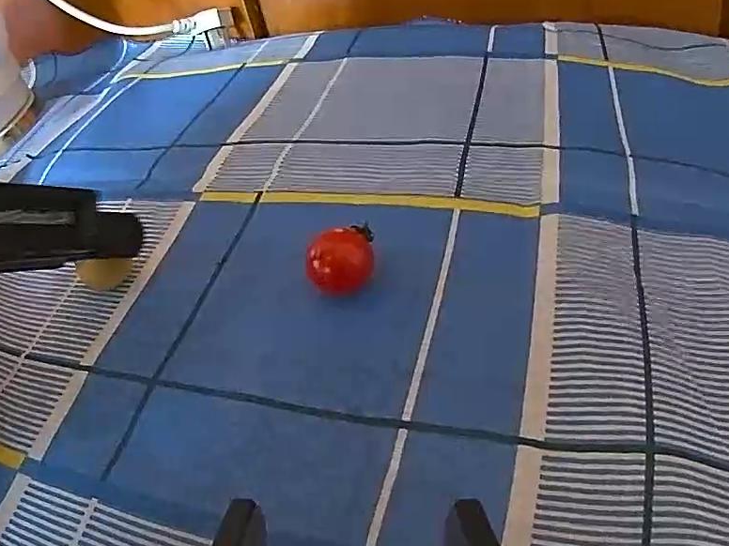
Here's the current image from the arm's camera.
[request] How far is the red tomato from where the picture was taken?
[reply] In camera coordinates, the red tomato has a depth of 8.2 inches.
[request] How wide is the red tomato, for grasping purposes?
[reply] In reality, the red tomato is 1.0 inches wide.
